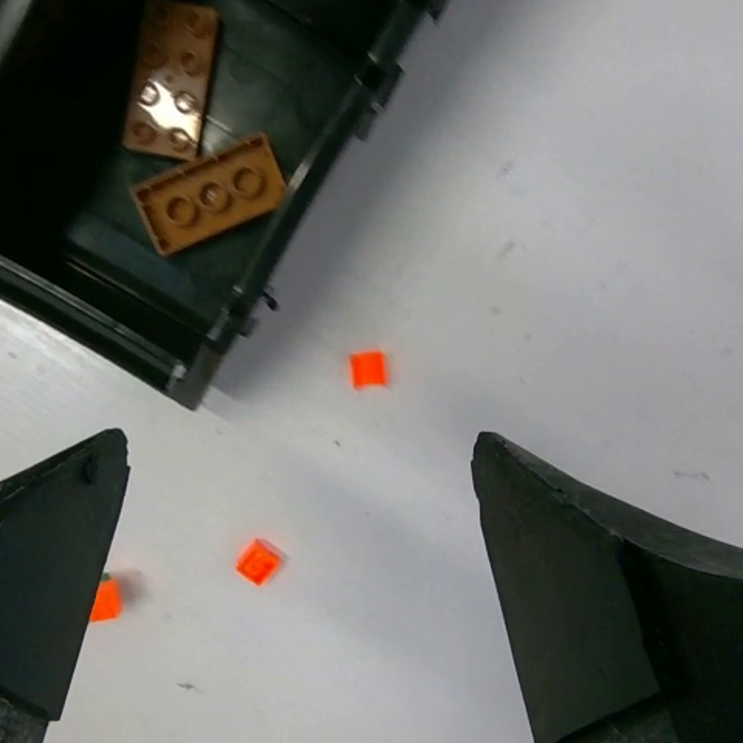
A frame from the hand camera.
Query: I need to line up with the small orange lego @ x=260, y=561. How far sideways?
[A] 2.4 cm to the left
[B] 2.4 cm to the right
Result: A
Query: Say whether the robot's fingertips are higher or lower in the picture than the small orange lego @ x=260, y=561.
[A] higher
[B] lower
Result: A
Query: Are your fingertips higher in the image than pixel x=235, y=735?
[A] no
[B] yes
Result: B
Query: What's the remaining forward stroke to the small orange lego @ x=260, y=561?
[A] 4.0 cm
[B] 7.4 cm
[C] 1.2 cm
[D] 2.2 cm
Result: A
